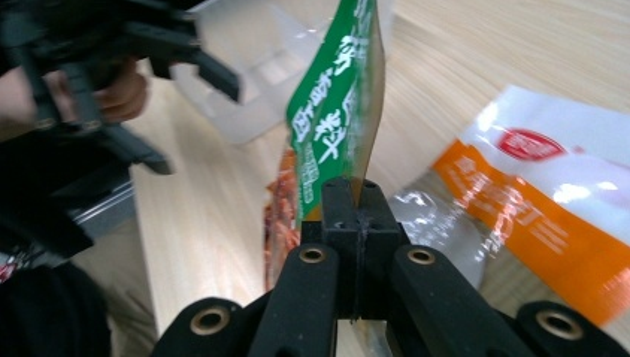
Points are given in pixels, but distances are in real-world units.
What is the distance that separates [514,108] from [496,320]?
236 millimetres

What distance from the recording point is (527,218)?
187mm

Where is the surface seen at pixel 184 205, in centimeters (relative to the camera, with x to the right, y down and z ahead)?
(-13.2, 2.7, 32.7)

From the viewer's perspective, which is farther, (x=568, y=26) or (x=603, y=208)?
(x=568, y=26)

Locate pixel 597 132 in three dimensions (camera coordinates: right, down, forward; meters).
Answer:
(0.167, -0.027, 0.190)

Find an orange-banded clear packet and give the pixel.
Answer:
[536, 215]

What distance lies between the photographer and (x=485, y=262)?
0.186m

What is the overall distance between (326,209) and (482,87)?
0.296m

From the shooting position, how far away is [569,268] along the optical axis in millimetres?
160

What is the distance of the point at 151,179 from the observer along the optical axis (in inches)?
14.18

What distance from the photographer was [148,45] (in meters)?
0.216

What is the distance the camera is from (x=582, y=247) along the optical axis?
0.162 metres

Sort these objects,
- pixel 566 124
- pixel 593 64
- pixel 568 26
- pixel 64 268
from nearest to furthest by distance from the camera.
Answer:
pixel 566 124
pixel 593 64
pixel 568 26
pixel 64 268

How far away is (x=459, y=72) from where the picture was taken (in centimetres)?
33.6

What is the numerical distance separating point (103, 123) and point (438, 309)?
20.6 cm

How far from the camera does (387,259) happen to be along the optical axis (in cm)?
7.6

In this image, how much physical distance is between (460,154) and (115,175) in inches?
52.93

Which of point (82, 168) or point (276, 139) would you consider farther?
point (82, 168)
